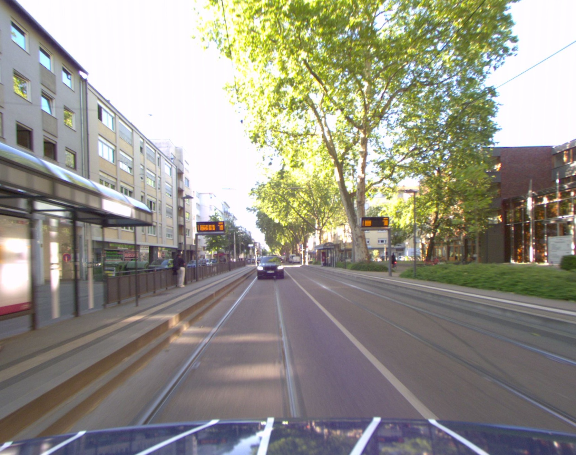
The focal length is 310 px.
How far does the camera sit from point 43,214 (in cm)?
615

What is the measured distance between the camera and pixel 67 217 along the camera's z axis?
563 centimetres

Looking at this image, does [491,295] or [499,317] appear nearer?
[499,317]

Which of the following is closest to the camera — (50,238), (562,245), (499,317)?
(50,238)

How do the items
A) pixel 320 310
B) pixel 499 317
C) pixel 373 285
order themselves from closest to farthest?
pixel 499 317 < pixel 320 310 < pixel 373 285

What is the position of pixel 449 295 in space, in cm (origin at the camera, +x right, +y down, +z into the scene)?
(512, 220, 1016)

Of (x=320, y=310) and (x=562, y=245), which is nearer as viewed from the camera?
(x=320, y=310)

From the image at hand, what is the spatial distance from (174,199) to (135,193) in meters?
12.2

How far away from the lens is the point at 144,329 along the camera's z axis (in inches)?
230

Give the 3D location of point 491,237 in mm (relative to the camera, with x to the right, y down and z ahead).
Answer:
(23273, 1401, 37719)

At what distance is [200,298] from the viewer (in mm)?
10419

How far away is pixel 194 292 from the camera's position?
12.6 metres

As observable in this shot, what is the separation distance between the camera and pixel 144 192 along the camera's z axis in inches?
1305

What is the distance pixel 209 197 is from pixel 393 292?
6579 cm

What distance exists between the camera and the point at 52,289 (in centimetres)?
618

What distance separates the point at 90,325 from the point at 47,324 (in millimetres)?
2060

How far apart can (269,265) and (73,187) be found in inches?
698

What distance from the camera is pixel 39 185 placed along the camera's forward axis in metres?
4.25

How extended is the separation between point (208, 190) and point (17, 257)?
70006mm

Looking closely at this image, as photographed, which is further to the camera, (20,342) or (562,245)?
(562,245)

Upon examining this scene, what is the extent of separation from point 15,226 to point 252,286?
540 inches

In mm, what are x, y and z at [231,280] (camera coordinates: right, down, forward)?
(-3372, 3165, 18024)

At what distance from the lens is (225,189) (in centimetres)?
3038
